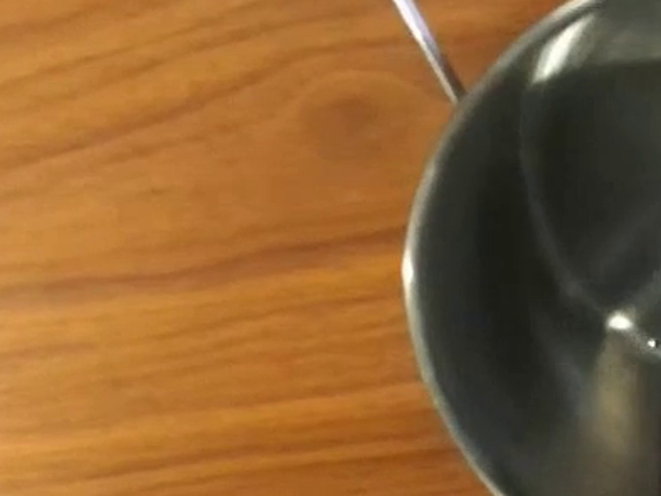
Distance of point x=365, y=155 from the lens? Roughly is fine. Answer in a sentence.
Answer:
Its depth is about 25 cm.
distance camera point x=174, y=459
Roughly is fine. Tell me briefly.
Answer:
Maybe 29 cm.
Give the 3D distance separating point x=86, y=412 and point x=658, y=17. Roughly is fine. Tell me briefly.
Answer:
About 16 cm.
